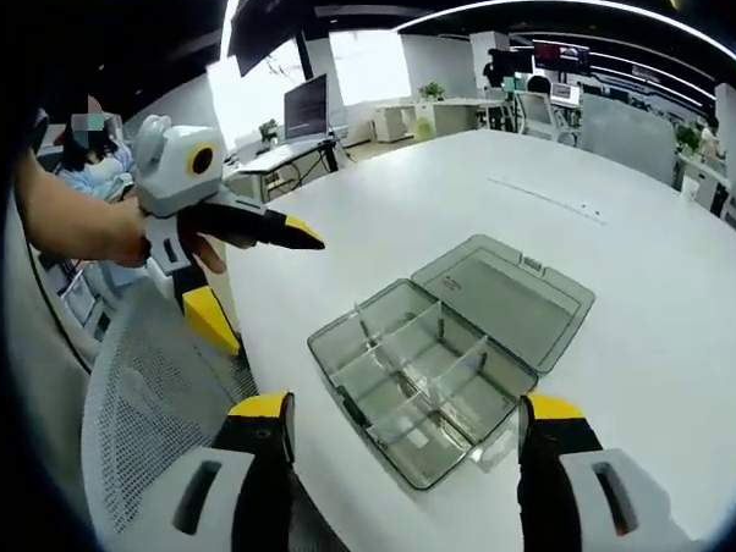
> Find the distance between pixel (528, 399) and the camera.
85 mm
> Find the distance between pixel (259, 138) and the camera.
2259 mm
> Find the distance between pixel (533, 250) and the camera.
308 mm
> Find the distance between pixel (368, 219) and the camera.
481 mm
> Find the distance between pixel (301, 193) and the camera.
721 mm
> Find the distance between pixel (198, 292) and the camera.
139 mm
